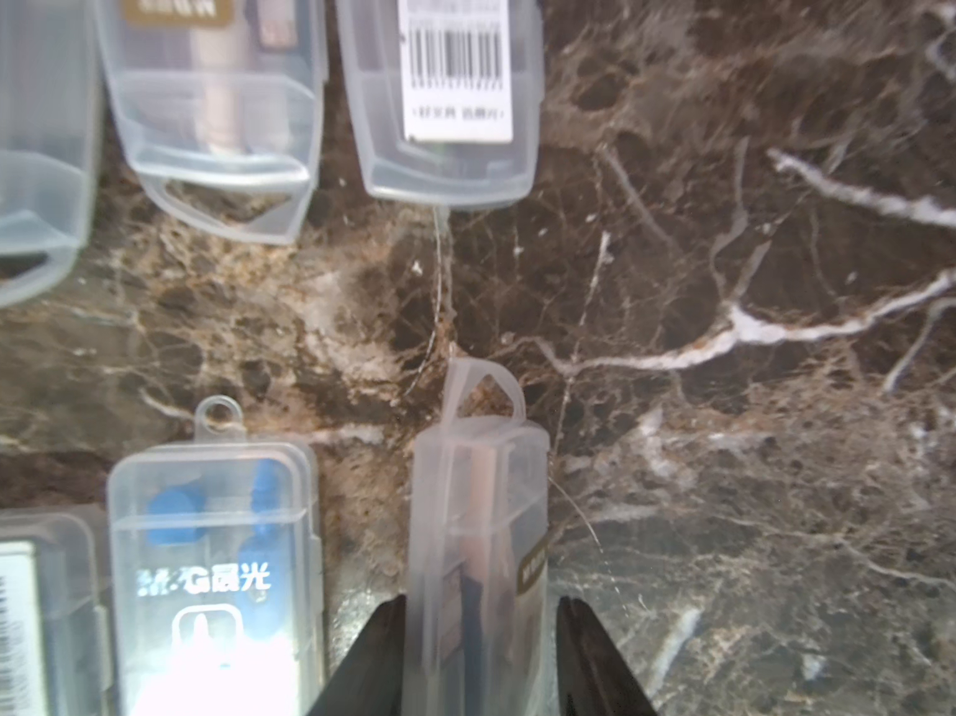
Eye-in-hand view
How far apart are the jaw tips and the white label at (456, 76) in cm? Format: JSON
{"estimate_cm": 11.4}

